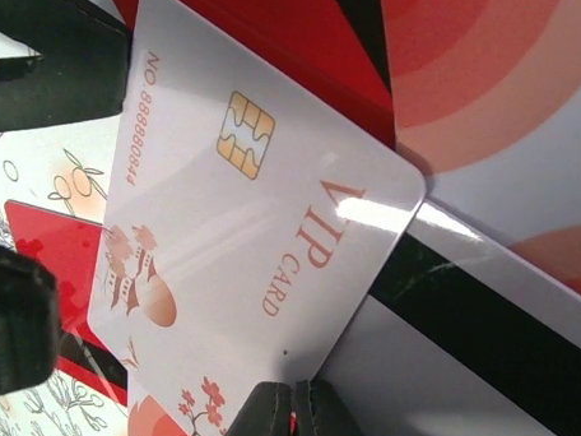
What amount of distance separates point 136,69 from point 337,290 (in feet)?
0.159

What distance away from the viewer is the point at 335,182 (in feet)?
0.238

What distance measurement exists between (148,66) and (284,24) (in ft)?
0.092

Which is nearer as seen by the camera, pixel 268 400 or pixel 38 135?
pixel 268 400

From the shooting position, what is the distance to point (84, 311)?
137 millimetres

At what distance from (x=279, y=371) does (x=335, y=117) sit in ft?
0.155

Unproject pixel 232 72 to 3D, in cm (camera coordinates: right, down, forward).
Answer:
(-0.8, -2.1, 7.7)

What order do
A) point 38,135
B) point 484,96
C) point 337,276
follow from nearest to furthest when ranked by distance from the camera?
1. point 484,96
2. point 337,276
3. point 38,135

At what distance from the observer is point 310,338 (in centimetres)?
8.6

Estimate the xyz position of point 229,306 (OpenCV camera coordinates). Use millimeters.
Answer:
(-11, 15, 96)

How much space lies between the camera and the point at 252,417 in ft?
0.252

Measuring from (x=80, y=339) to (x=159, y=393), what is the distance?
0.112 ft

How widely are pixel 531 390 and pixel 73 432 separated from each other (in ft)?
0.517

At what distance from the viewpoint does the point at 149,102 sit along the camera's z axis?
0.090 meters

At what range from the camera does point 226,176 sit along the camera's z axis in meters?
0.085

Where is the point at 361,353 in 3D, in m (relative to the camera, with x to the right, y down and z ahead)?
(0.011, 0.020, 0.081)

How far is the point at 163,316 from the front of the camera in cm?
11.1

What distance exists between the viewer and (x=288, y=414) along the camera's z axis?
0.274 ft

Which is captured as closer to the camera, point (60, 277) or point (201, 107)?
point (201, 107)

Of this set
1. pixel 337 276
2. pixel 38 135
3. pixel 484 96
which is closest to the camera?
pixel 484 96

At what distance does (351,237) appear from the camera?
7.4 centimetres

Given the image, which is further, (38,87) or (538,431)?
(38,87)

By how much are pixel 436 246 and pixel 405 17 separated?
2.7 cm
